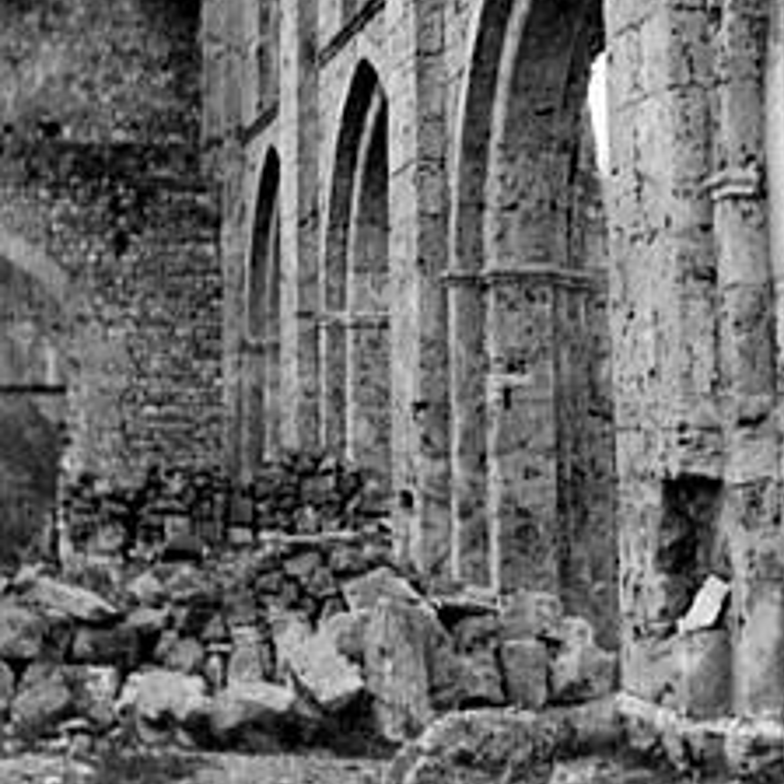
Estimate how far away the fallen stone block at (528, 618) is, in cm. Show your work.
Endpoints: (499, 615), (564, 615)
True size ≈ 35.7 cm
Size in the image = 564 − 499 = 65 px
Focal length ≈ 1800 px
Distance = focal length × true size / size in the image = 1800 × 35.7 / 65 = 988.6 cm
